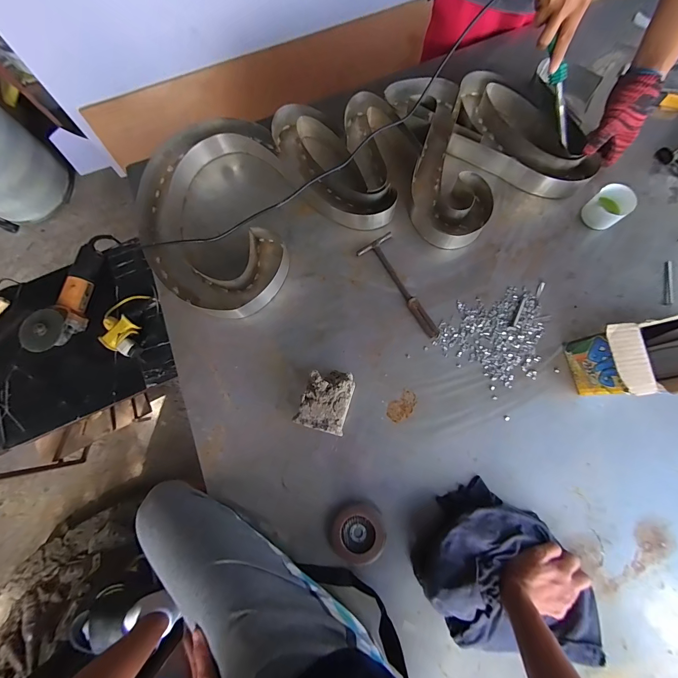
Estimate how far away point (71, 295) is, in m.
0.772
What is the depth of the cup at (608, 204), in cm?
63.1
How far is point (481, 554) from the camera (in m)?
0.472
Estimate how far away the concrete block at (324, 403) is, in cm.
57.4
